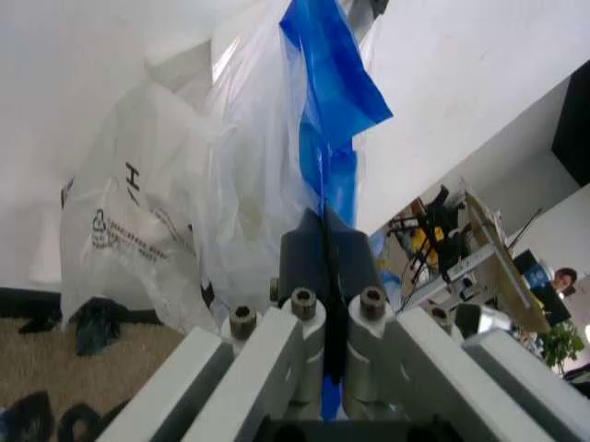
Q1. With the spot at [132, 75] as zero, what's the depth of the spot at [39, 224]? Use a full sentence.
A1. The camera's distance to the spot at [39, 224] is greater than its distance to the spot at [132, 75] by 6.6 cm.

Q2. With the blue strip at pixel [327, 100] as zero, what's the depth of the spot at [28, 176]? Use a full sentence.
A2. The camera's distance to the spot at [28, 176] is greater than its distance to the blue strip at pixel [327, 100] by 17.3 cm.

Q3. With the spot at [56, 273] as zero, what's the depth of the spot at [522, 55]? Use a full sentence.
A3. The camera's distance to the spot at [522, 55] is greater than its distance to the spot at [56, 273] by 8.6 cm.

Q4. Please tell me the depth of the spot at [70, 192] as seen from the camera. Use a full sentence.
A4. Seen from the camera, the spot at [70, 192] lies at a depth of 30.4 cm.

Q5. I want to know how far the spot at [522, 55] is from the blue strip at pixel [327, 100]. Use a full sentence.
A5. The blue strip at pixel [327, 100] lies at a distance from the spot at [522, 55] of about 54.4 cm.

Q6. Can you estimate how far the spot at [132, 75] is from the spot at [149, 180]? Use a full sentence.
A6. In the real scene, the spot at [149, 180] and the spot at [132, 75] are separated by 7.6 cm, point to point.

